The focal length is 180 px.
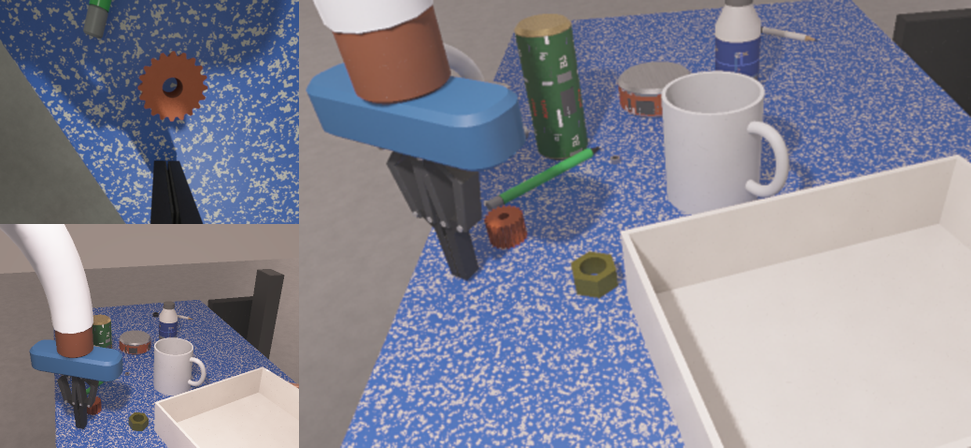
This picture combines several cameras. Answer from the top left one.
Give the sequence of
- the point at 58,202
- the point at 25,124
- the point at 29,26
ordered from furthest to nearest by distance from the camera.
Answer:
the point at 58,202
the point at 25,124
the point at 29,26

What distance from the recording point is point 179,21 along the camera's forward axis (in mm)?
98

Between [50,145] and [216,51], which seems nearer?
[216,51]

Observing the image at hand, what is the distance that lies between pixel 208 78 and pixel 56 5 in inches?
3.66

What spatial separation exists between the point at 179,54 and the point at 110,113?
54 millimetres

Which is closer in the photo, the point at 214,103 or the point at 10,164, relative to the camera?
the point at 214,103

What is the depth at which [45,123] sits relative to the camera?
3.518 ft

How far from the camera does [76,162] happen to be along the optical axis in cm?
112.7

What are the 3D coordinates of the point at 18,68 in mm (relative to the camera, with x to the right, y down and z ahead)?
(-725, -242, 1002)

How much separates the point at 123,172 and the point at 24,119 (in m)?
1.191

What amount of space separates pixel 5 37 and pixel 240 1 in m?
0.130

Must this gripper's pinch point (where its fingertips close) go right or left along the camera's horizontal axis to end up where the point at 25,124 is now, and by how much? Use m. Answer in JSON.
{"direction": "left", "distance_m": 0.749}

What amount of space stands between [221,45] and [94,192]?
4.177 ft

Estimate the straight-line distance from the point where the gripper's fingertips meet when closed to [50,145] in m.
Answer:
1.180

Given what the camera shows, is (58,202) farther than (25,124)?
Yes

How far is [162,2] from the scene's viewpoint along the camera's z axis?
9.6 cm

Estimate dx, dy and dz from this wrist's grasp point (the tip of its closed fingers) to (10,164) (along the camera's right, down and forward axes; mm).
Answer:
(-889, 295, 1030)

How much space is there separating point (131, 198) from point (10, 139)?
1.291 metres

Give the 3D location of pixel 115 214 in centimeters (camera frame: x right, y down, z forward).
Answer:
(-22.7, 68.6, 121.1)

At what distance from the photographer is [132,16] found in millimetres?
98

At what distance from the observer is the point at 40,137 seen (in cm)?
109.5

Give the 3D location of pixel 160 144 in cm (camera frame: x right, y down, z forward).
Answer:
(0.7, 2.1, 11.5)

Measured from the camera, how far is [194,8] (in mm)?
96

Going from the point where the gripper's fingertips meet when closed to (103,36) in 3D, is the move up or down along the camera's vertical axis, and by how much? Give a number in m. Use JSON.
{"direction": "up", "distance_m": 0.080}

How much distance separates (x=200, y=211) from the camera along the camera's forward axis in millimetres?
126

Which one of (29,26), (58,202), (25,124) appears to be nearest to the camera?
(29,26)

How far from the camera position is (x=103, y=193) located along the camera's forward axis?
1175 mm
